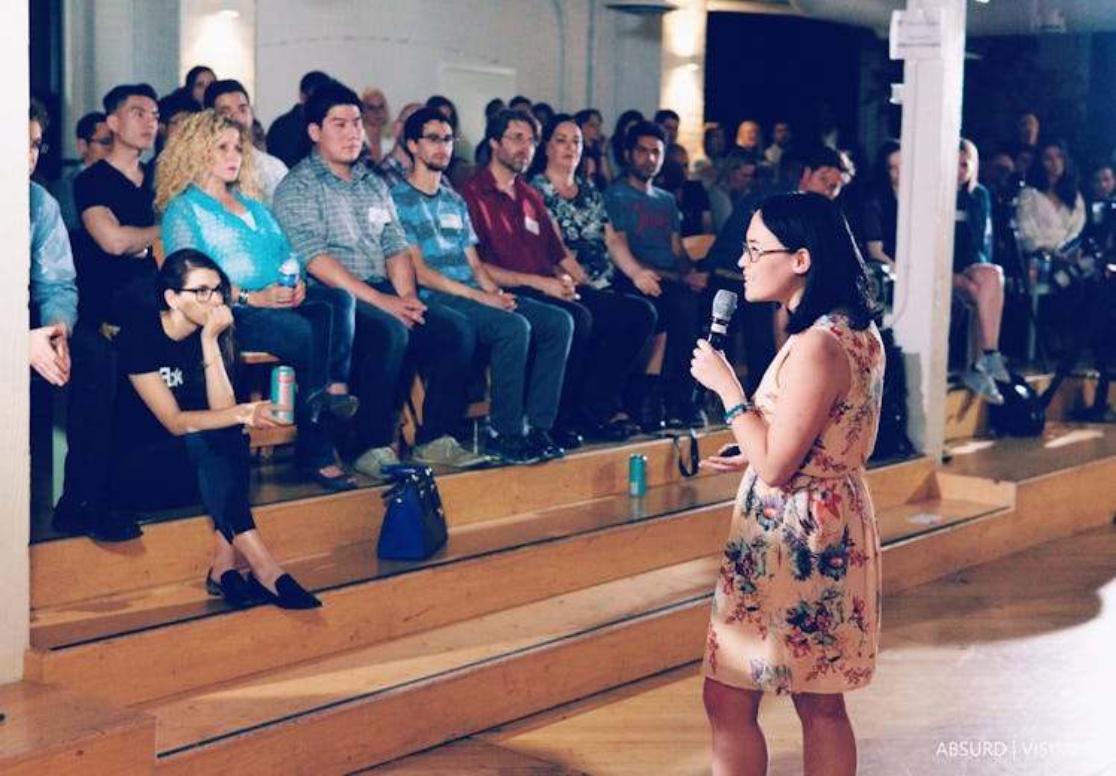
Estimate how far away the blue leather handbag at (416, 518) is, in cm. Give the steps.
Edge pixels: (411, 462), (411, 562)
True size ≈ 26.6 cm
Apparent size = 562 - 462 = 100 px
Focal length ≈ 1640 px
Depth = focal length × true size / apparent size = 1640 × 26.6 / 100 = 436.2 cm
